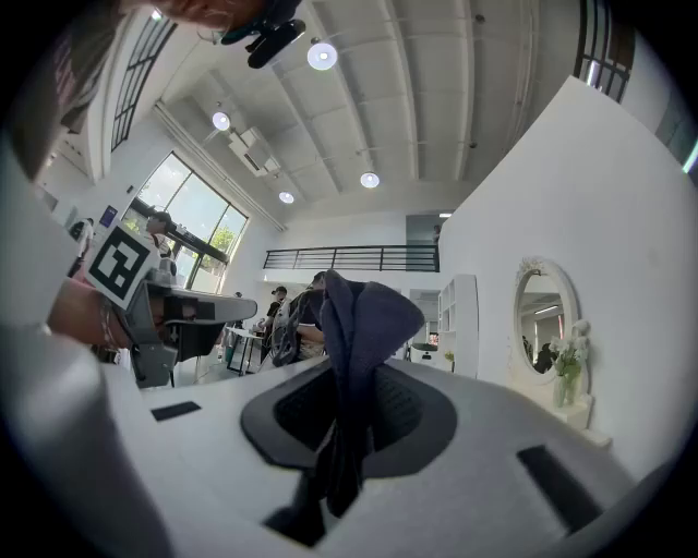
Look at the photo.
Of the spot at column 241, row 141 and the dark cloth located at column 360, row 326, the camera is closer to the dark cloth located at column 360, row 326.
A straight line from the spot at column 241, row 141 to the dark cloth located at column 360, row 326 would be 5.72m long.
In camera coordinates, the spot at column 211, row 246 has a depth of 4.35m.
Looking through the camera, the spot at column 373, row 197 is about 5.52m away.
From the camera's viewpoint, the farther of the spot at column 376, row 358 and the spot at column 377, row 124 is the spot at column 377, row 124.
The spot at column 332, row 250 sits 5.36m from the camera.
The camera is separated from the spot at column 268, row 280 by 5.64m.
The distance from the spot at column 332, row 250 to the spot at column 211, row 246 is 4.05m.
